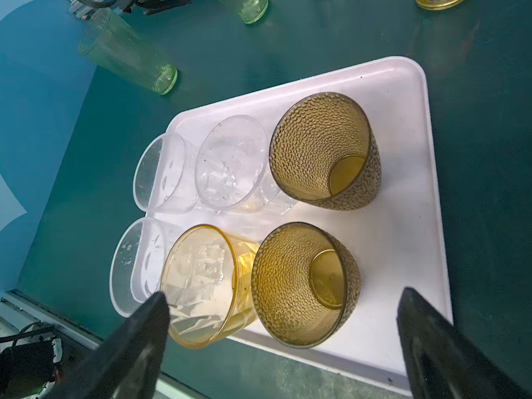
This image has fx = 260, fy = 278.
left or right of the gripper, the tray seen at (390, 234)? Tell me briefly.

Hmm, right.

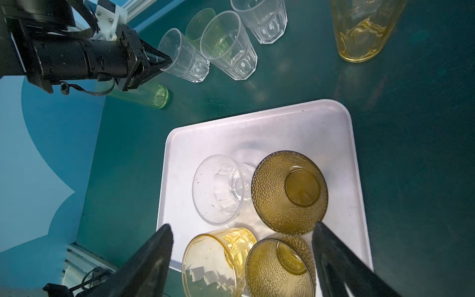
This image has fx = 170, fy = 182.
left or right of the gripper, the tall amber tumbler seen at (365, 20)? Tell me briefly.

Hmm, right.

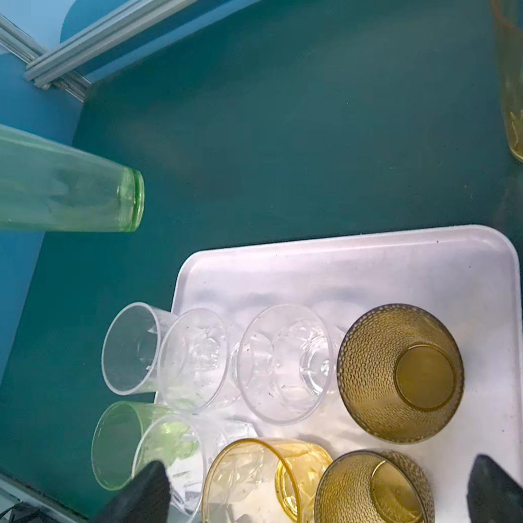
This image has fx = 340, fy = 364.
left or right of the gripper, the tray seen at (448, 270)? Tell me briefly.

Hmm, right.

